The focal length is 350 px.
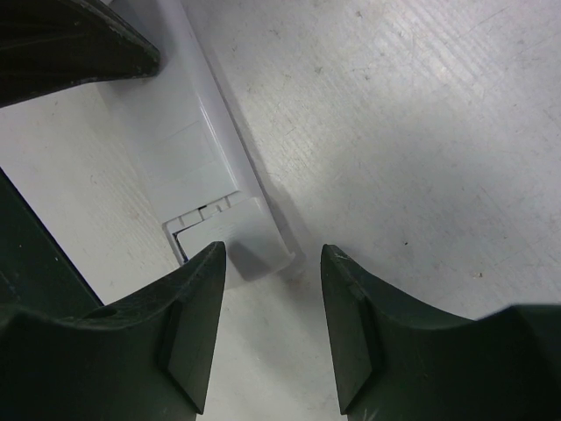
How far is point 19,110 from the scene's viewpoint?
20.8 cm

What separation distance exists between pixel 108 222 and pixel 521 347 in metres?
0.212

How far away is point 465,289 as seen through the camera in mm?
142

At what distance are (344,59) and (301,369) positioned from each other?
151 mm

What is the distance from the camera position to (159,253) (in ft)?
0.641

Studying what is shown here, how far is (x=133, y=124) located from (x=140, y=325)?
0.402ft

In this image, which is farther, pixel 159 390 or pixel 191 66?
pixel 191 66

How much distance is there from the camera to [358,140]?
14.3 cm

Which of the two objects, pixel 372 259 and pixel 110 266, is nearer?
pixel 372 259

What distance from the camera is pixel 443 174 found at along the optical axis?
0.443 feet

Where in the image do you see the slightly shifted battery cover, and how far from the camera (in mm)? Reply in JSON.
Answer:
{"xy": [230, 235], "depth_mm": 156}

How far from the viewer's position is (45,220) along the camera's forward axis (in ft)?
0.733

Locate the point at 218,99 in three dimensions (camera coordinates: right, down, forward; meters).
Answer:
(-0.026, -0.048, 0.151)

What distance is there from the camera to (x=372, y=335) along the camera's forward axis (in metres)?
0.072

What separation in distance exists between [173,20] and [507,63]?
13.2 cm

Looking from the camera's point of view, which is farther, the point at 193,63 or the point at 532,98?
the point at 193,63

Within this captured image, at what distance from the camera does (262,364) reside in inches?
7.42

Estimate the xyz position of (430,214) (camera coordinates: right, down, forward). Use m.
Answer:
(0.062, 0.002, 0.140)
